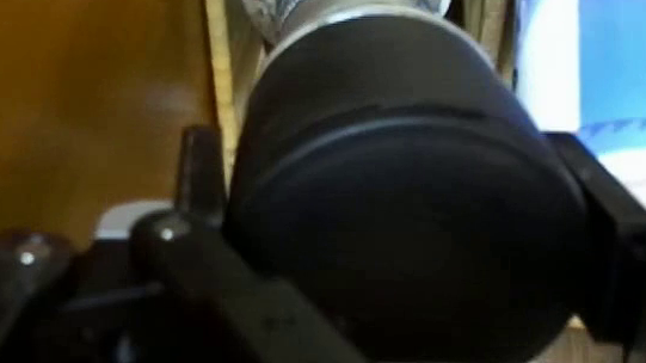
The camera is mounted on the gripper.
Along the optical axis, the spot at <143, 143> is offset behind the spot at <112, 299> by 140 mm.
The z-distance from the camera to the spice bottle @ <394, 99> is 134 mm.
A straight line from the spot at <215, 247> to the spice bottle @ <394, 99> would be 37 mm long.
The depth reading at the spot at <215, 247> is 118 mm.
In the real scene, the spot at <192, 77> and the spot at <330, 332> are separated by 210 mm, point to point.
